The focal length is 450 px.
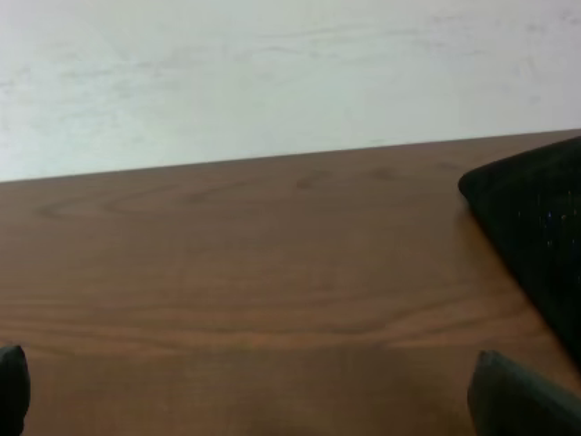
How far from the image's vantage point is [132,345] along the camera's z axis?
0.338 m

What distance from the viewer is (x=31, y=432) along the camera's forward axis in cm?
27.6

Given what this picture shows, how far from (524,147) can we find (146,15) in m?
0.488

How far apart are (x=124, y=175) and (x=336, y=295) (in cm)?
38.7

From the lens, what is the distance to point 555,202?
1.183 ft

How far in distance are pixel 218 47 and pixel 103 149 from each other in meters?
0.219

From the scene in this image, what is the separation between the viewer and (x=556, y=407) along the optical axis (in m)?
0.074

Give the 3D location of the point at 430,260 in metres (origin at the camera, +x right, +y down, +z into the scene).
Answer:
(0.119, 0.036, 0.399)

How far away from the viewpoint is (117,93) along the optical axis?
578mm

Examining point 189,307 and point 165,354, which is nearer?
point 165,354

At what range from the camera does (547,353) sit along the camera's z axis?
306 millimetres

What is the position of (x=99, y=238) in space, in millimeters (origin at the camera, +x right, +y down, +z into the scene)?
(-211, 22, 477)

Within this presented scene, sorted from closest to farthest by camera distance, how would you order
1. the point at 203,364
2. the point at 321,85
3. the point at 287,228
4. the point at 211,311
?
the point at 203,364
the point at 211,311
the point at 287,228
the point at 321,85

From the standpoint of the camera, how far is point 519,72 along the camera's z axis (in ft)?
1.873

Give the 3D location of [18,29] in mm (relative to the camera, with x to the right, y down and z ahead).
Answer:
(-344, -238, 537)

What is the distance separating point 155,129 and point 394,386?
0.460 metres

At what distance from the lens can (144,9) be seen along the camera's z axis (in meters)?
0.528

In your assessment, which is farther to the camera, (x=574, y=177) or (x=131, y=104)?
(x=131, y=104)

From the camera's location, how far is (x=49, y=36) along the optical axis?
0.541 meters

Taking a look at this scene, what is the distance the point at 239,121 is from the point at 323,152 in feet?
0.400

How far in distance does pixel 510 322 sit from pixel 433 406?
96mm

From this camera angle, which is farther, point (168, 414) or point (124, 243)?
point (124, 243)

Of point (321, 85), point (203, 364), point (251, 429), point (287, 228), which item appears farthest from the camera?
point (321, 85)
